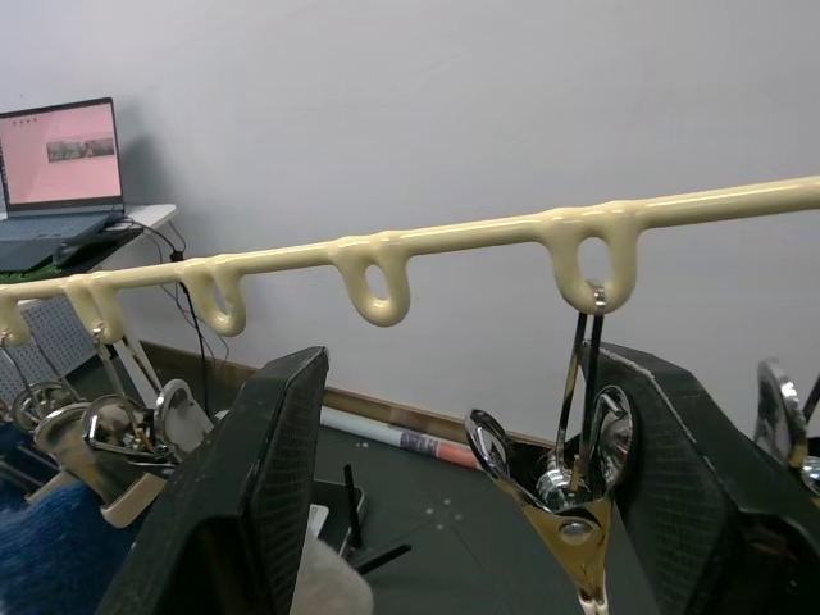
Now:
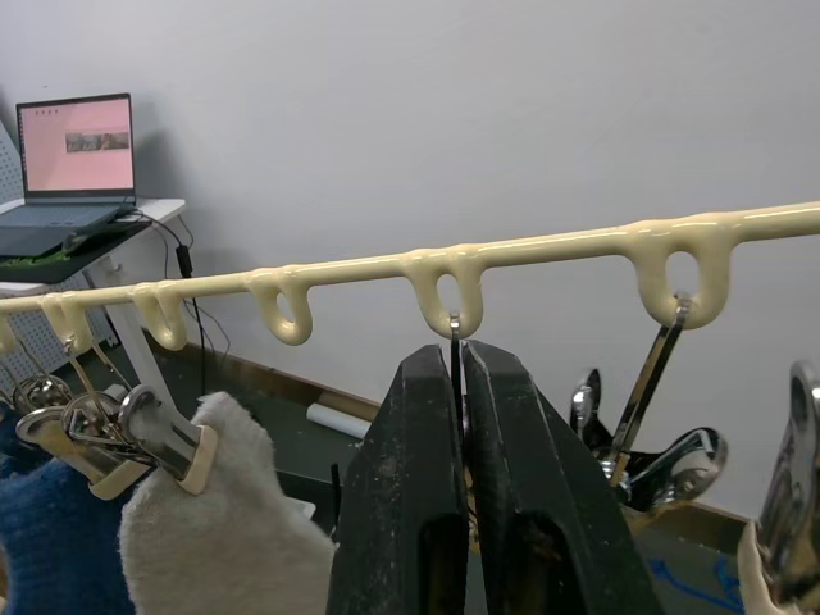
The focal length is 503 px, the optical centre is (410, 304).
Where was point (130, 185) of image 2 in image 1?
[117, 192]
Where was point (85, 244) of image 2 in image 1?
[76, 255]
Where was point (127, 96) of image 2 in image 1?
[109, 101]
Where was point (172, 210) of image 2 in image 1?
[163, 216]
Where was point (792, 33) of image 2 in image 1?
[797, 0]
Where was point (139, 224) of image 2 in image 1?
[130, 232]
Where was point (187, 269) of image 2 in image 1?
hidden
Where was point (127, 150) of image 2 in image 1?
[112, 156]
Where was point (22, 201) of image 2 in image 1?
[4, 215]
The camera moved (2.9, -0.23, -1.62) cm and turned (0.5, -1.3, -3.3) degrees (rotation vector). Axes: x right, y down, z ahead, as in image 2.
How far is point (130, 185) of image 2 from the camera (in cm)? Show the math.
Same point in image 1: (117, 192)
Lens distortion: small
With the camera's turn undone = (117, 192) rotated by (-0.5, 1.3, 3.3) degrees = (139, 182)
Parallax in x = 139 - 130 = 9 px, too small to triangulate
Depth by eye ~ 102.5 cm
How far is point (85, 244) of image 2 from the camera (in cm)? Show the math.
Same point in image 1: (76, 255)
Lens distortion: small
With the camera's turn undone = (76, 255) rotated by (-0.5, 1.3, 3.3) degrees = (96, 242)
Parallax in x = 96 - 85 = 11 px
Pixels from centre = 96 - 410 = -314 px
Depth = (focal length * move right - pixels from centre * move ahead) / parallax = (503 * 2.9 - (-314) * (-1.62)) / 11 = (1458.7 - 508.68) / 11 = 950.02 / 11 = 86.4 cm
